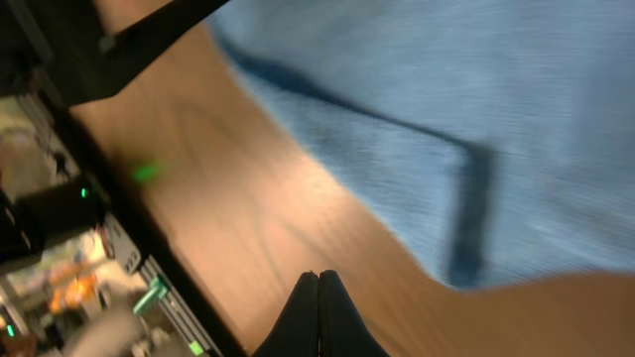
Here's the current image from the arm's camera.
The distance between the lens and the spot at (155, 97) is 11.6 inches.
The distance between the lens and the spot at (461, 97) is 6.3 inches.
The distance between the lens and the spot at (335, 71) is 7.5 inches.
